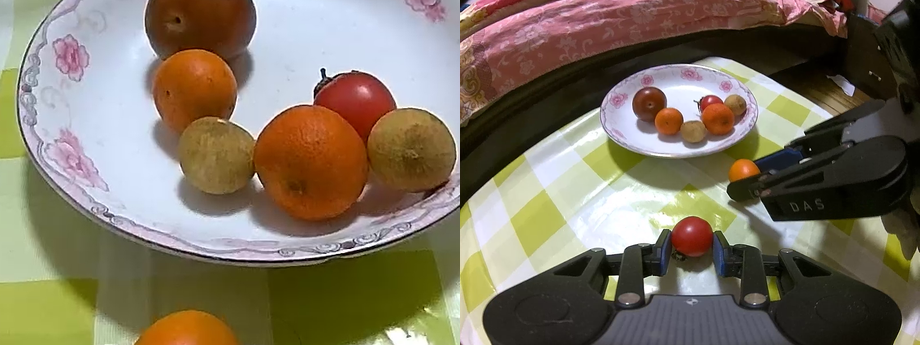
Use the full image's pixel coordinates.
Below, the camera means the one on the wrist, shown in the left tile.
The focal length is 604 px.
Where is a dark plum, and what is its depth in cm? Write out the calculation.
Pixel: (198, 11)
Edge pixels: (145, 9), (256, 18)
Size in the image = sqrt((256 - 145)^2 + (18 - 9)^2) = 111 px
Actual size ≈ 4.1 cm
Distance from the camera = focal length * actual size / size in the image = 604 * 4.1 / 111 = 22.3 cm
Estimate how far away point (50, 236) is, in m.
0.21
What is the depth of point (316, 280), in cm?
18.3
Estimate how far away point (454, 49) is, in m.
0.21
